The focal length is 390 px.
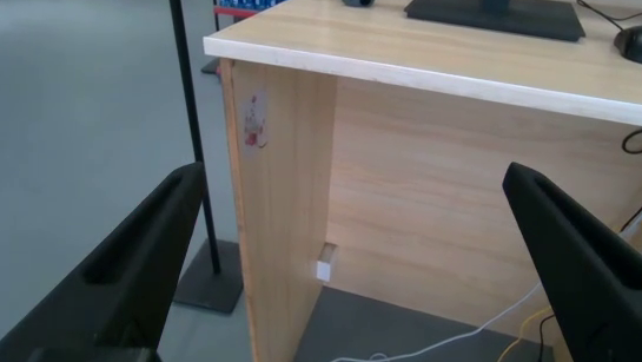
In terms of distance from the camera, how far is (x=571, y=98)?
1.097 ft

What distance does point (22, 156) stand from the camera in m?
1.811

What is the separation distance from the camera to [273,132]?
58.9 cm

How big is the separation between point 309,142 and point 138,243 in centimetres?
67.7

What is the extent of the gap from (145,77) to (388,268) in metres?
1.935

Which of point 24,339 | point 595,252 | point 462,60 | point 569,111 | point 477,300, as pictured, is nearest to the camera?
point 24,339

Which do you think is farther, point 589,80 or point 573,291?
point 589,80

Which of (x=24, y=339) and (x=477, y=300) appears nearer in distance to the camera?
(x=24, y=339)

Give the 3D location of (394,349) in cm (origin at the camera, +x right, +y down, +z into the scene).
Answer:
(21.0, 48.4, 107.1)

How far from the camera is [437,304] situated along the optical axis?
113.2 centimetres

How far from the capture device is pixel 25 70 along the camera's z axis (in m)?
2.399

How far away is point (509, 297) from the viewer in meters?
1.039

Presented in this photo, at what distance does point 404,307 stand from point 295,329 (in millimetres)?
365

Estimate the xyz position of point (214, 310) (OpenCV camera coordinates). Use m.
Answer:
(-0.326, 0.400, 1.163)

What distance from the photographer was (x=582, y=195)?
822 mm

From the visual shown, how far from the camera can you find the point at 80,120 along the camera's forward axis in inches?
78.92

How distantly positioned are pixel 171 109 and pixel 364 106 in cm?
151.9

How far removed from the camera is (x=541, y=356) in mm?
1045

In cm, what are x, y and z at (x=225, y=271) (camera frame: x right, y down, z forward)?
(-31.8, 30.4, 126.7)

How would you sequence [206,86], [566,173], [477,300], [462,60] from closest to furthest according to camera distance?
[462,60], [566,173], [477,300], [206,86]

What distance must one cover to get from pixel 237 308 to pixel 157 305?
115.0 centimetres

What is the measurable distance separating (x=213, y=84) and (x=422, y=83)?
2.075 m
